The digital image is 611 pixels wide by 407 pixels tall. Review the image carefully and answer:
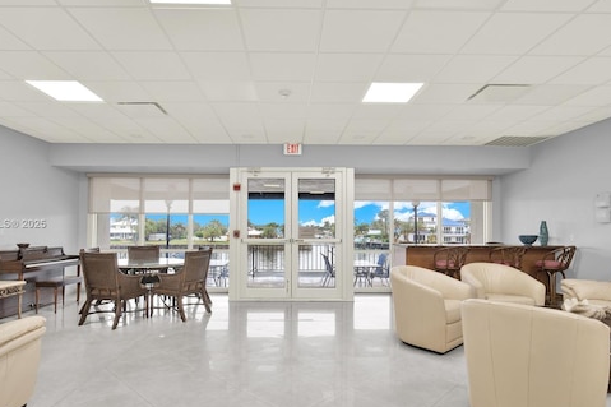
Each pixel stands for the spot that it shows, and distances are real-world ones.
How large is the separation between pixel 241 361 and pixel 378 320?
2.42 metres

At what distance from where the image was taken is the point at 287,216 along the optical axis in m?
6.66

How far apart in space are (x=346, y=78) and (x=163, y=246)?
18.3 feet

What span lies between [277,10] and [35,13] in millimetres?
1803

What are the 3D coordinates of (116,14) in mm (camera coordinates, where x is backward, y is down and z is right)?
(-2647, -1406, -1421)

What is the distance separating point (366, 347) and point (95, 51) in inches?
160

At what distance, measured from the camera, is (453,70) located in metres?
3.64

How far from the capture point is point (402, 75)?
373cm

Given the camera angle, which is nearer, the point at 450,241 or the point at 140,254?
the point at 140,254

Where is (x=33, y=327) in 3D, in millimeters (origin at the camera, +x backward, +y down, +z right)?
(-2320, 872, -1913)

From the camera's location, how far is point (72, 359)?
3.40 metres

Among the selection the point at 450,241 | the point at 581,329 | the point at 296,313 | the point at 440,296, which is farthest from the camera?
the point at 450,241

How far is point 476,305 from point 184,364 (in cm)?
271

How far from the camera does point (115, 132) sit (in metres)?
5.64

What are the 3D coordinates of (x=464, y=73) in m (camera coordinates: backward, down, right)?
(-3.70, -1.30, 1.60)

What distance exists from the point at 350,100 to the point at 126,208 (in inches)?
215

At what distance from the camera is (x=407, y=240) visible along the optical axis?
766cm

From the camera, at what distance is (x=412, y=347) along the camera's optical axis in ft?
12.9

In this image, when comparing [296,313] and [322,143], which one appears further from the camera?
[322,143]

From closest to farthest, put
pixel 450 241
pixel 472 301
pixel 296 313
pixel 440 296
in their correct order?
1. pixel 472 301
2. pixel 440 296
3. pixel 296 313
4. pixel 450 241

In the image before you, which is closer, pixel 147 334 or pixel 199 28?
pixel 199 28

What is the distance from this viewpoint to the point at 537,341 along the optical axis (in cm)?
208

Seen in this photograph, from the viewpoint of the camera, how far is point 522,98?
4.42 meters
